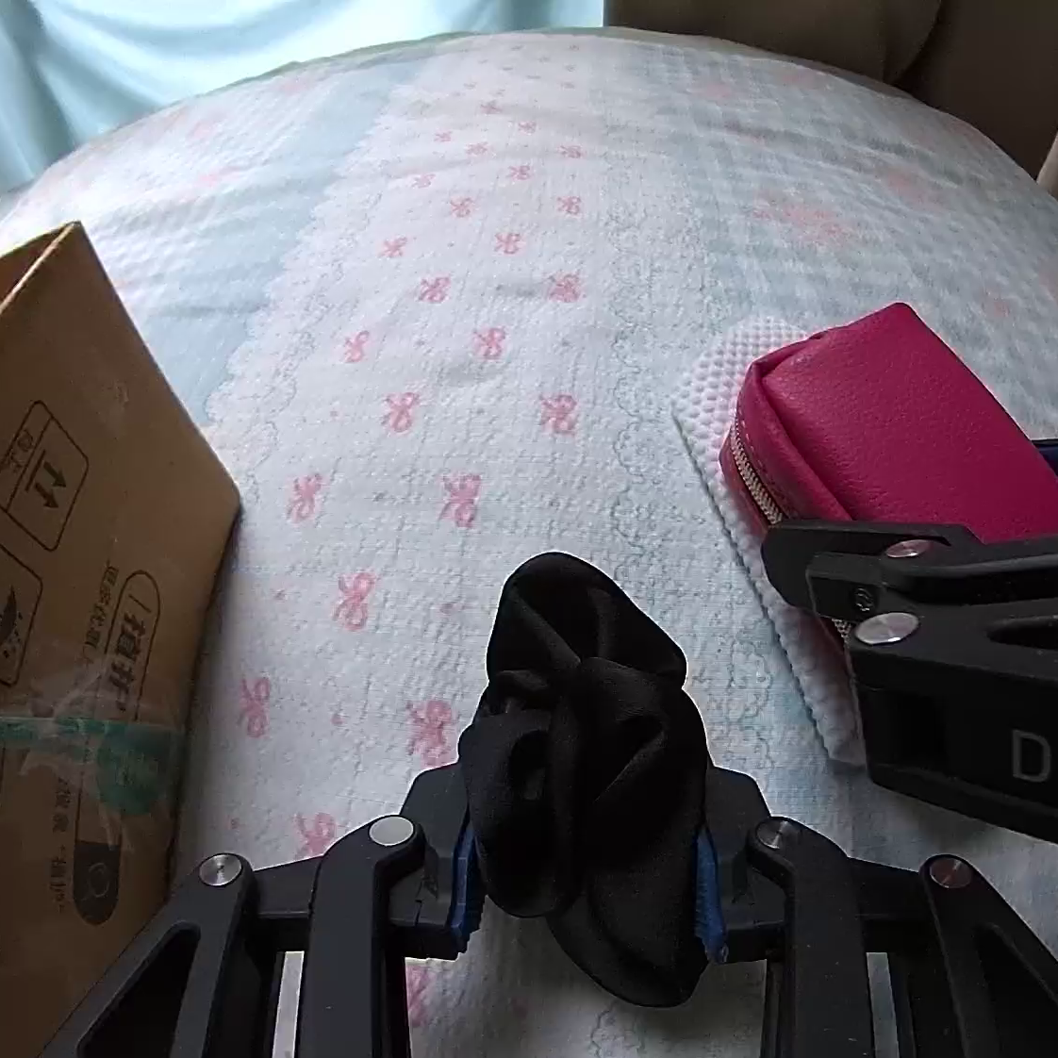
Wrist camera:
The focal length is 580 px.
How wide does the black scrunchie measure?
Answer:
approx. 4 cm
